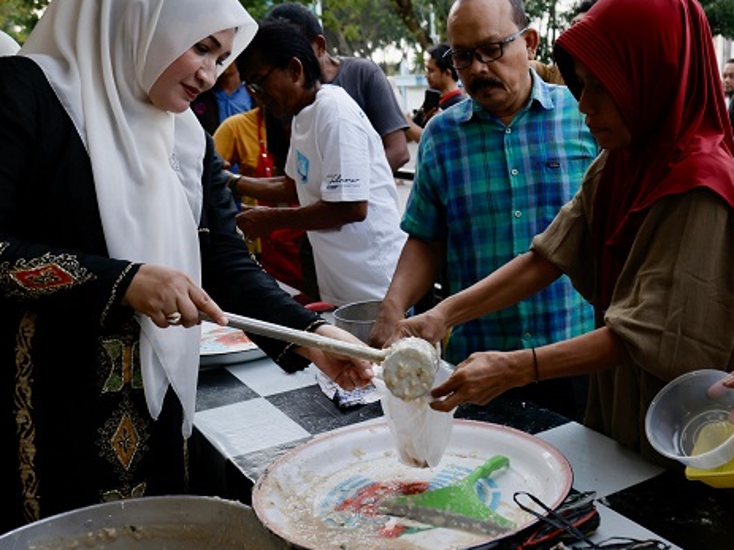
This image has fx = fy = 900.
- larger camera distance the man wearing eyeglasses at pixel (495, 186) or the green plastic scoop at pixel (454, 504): the man wearing eyeglasses
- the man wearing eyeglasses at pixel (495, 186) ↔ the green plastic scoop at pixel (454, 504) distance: 0.907 meters
